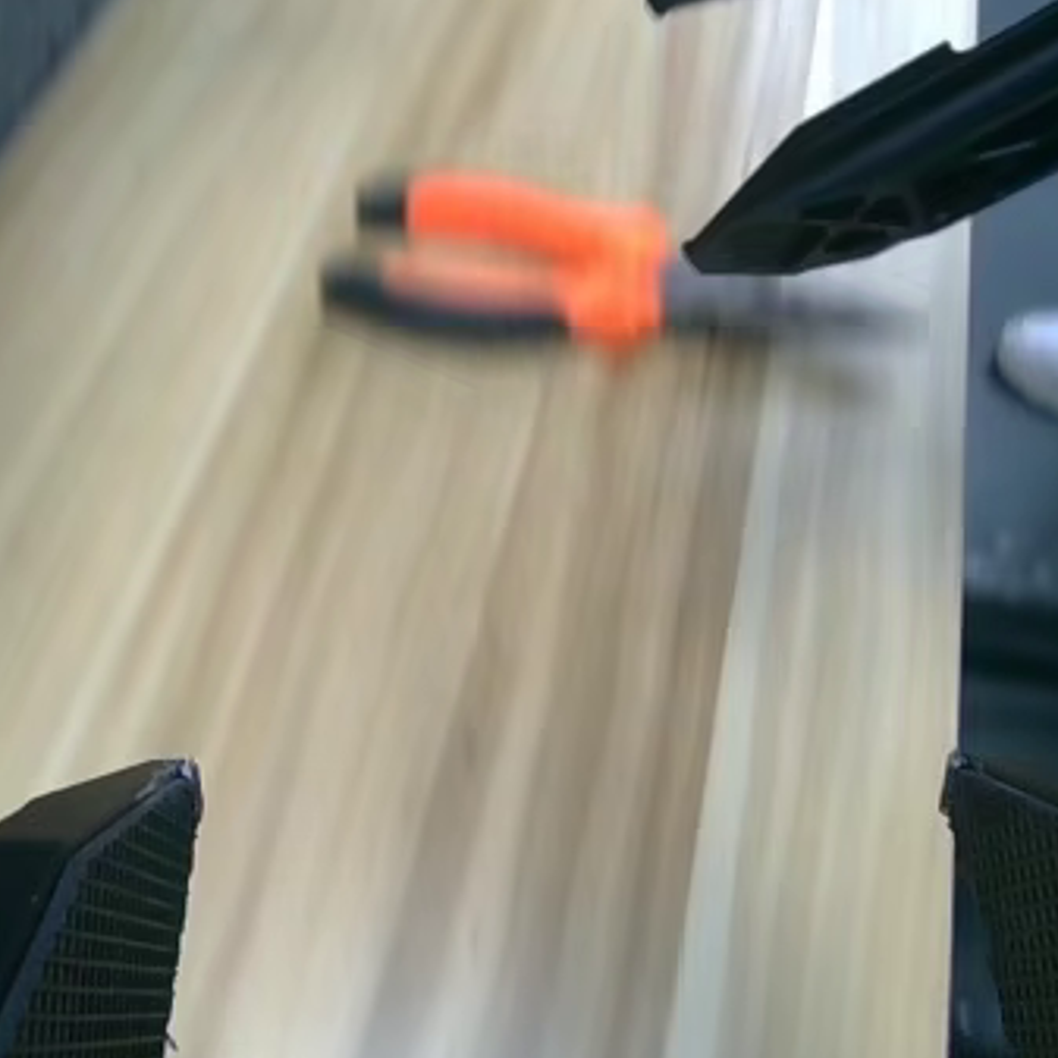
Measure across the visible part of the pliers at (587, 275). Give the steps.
Physical size ≈ 13.4 cm
Edge pixels: (403, 244), (874, 323)
Apparent size = √((874 − 403)² + (323 − 244)²) = 478 px
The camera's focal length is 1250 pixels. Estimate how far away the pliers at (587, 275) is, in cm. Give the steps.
Depth = focal length × physical size ÷ apparent size = 1250 × 13.4 ÷ 478 = 35.0 cm
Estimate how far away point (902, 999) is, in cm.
24.8
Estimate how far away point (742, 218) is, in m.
0.210
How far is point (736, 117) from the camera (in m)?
0.390
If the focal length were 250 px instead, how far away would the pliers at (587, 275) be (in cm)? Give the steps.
Depth = focal length × physical size ÷ apparent size = 250 × 13.4 ÷ 478 = 7.0 cm
